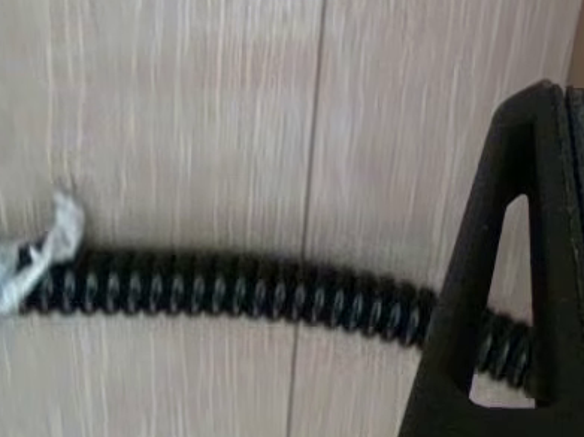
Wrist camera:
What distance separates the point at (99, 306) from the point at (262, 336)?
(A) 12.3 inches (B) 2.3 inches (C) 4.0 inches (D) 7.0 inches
(B) 2.3 inches
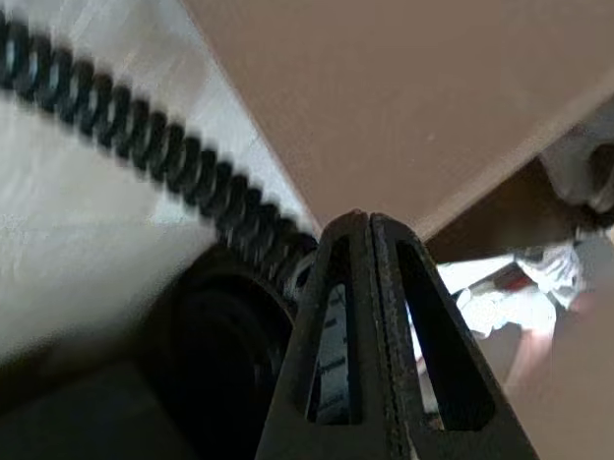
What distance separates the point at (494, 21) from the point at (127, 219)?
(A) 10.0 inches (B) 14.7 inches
(A) 10.0 inches
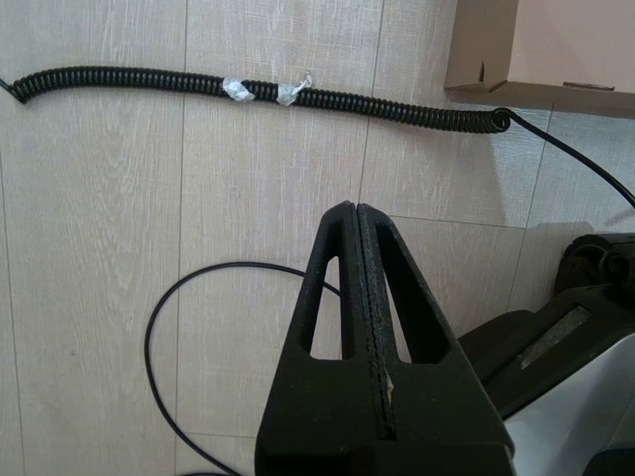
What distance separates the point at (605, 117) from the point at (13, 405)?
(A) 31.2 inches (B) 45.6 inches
(A) 31.2 inches
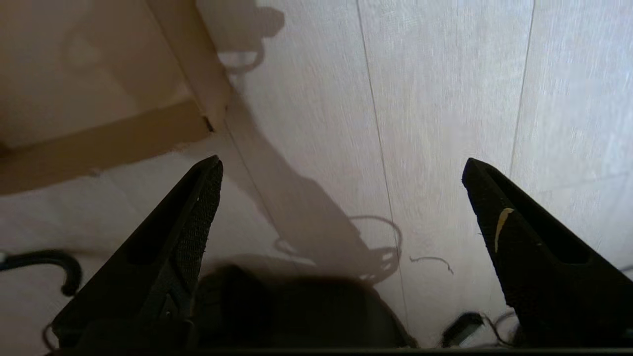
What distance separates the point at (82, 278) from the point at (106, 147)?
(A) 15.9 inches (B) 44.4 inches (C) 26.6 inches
(A) 15.9 inches
